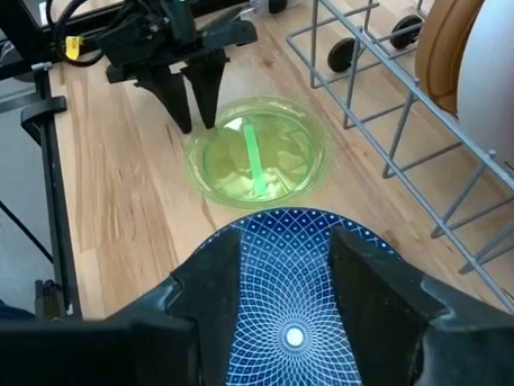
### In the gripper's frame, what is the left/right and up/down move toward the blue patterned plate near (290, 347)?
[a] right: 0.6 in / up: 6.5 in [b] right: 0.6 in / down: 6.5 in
[b] right: 0.6 in / down: 6.5 in

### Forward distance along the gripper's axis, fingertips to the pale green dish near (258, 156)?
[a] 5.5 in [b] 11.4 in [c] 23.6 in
[b] 11.4 in

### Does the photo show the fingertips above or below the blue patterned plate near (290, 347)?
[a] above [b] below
[a] above

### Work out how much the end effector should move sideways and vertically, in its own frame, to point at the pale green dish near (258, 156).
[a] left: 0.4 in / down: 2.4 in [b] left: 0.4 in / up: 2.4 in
[a] left: 0.4 in / down: 2.4 in

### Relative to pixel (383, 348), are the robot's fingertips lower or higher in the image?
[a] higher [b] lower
[a] higher

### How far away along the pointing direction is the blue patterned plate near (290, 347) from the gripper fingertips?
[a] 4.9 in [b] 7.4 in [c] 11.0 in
[a] 4.9 in

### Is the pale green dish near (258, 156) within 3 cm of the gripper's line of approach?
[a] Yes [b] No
[b] No

